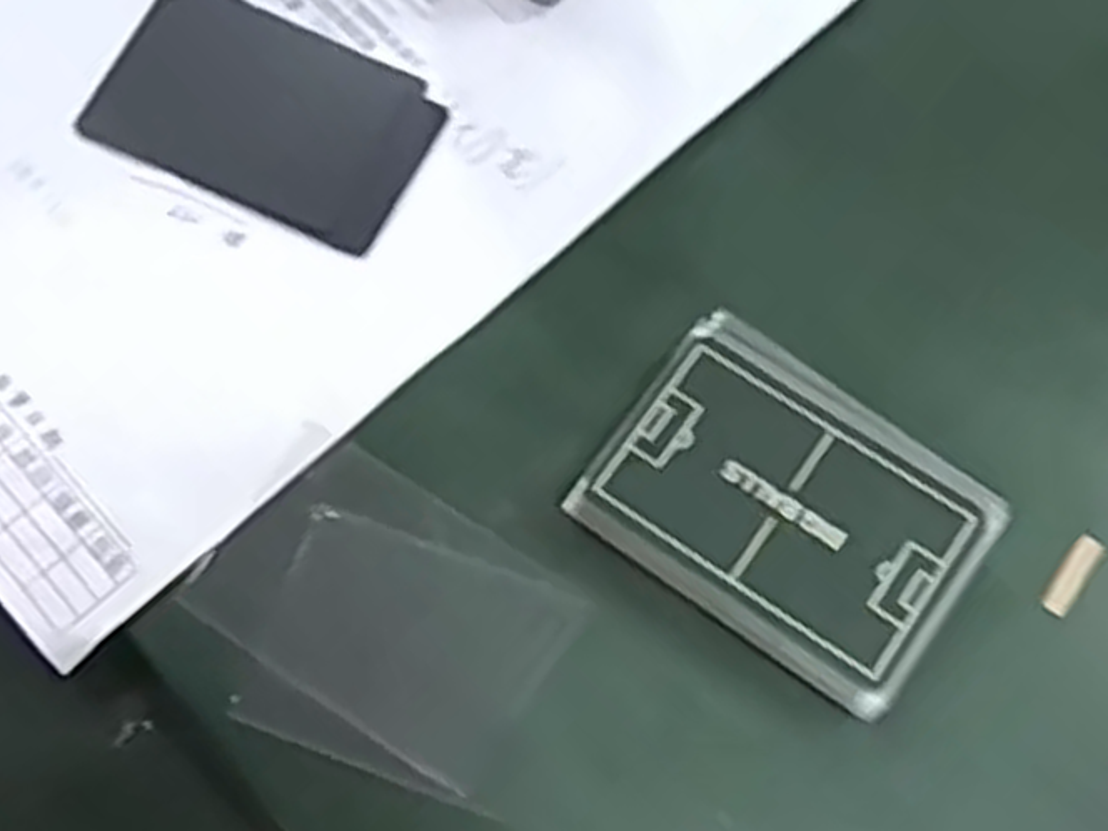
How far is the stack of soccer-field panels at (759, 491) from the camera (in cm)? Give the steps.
Endpoints: (635, 403), (948, 618)
Physical size ≈ 9.4 cm
Size in the image = sqrt((948 - 635)^2 + (618 - 403)^2) = 380 px
Focal length ≈ 1340 px
Depth = focal length * physical size / size in the image = 1340 * 9.4 / 380 = 33.1 cm
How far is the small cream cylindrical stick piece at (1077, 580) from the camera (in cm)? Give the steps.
Endpoints: (1095, 538), (1048, 612)
Physical size ≈ 2.2 cm
Size in the image = sqrt((1095 - 1048)^2 + (612 - 538)^2) = 88 px
Depth = focal length * physical size / size in the image = 1340 * 2.2 / 88 = 33.5 cm
